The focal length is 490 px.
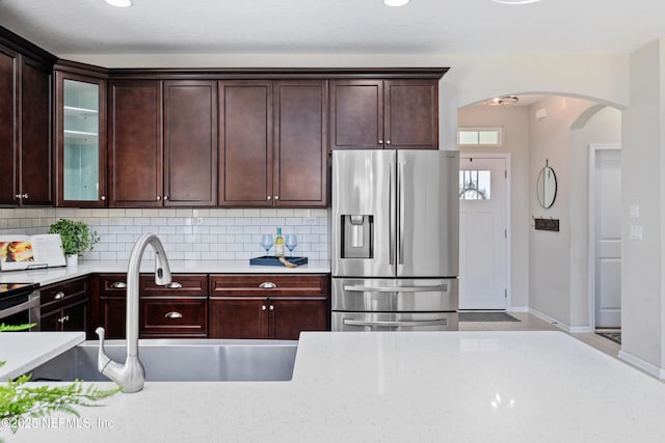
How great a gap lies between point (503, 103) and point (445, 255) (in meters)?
2.91

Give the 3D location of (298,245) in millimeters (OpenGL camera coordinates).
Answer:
(-285, -201, -4160)

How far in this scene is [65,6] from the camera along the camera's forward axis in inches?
122

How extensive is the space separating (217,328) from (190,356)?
6.56 feet

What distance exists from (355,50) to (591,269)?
340cm

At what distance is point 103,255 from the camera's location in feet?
13.6

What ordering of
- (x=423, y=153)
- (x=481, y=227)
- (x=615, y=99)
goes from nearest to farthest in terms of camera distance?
(x=423, y=153)
(x=615, y=99)
(x=481, y=227)

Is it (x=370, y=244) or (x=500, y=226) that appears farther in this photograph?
(x=500, y=226)

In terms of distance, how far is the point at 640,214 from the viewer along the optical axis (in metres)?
3.91

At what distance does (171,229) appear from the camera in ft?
13.6

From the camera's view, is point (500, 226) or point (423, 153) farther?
point (500, 226)

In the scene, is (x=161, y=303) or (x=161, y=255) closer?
(x=161, y=255)

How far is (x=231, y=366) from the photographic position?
1.57m

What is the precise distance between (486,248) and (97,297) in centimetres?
451

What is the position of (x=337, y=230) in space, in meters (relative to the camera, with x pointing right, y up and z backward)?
(0.03, -0.06, -3.43)

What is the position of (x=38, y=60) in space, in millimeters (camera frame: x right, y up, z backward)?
(-2019, 1108, -3395)

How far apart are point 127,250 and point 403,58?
9.16 feet

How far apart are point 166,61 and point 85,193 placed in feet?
4.13

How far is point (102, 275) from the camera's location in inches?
138

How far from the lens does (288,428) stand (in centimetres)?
91

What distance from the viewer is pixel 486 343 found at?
5.04ft

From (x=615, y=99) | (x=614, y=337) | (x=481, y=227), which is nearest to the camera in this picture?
(x=615, y=99)

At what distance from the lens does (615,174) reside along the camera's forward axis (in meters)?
5.36
